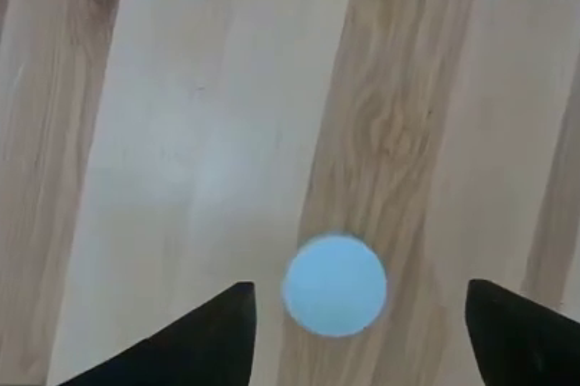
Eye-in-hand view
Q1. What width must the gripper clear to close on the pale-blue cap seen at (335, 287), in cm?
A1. 2.7 cm

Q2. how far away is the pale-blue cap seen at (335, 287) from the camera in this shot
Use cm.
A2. 12.3 cm

